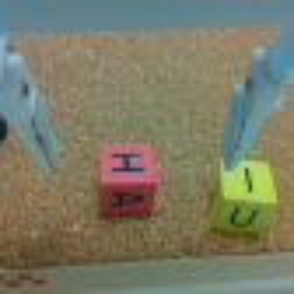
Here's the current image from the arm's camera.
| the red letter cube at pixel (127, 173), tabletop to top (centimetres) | 3.6 |
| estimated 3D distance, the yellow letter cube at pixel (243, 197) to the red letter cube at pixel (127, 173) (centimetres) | 7.4 |
